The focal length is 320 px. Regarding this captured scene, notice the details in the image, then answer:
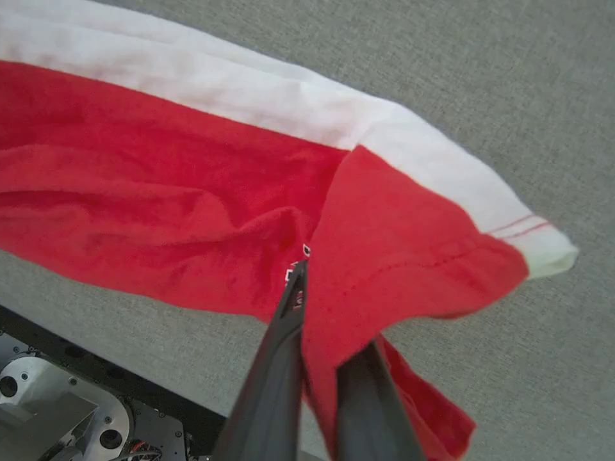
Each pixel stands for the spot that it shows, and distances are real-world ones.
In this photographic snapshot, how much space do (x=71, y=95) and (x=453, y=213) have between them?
0.208 m

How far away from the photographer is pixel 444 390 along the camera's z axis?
17.2 centimetres

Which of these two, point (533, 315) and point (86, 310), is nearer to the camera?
point (533, 315)

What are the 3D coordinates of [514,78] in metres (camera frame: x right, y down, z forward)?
(0.108, -0.079, 0.163)

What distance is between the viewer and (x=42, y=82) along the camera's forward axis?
169 mm

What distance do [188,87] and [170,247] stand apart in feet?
0.268

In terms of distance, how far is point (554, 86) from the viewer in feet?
0.533

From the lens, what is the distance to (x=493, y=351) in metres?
0.167

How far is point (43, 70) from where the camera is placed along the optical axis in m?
0.168

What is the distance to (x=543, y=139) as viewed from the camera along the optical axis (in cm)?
16.3

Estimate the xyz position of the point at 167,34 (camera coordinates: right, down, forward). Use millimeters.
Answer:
(-71, -99, 167)

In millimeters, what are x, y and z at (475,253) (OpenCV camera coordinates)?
(87, 12, 160)

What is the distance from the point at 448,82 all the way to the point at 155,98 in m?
0.149

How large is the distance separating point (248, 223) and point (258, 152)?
0.122 ft

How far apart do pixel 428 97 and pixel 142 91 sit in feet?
0.477

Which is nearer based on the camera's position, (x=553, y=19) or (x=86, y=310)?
(x=553, y=19)

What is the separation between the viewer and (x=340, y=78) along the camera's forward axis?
165mm

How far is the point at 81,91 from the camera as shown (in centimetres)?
16.8

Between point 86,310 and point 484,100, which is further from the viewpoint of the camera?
point 86,310

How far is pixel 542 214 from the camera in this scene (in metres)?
0.163

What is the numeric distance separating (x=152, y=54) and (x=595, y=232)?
251mm
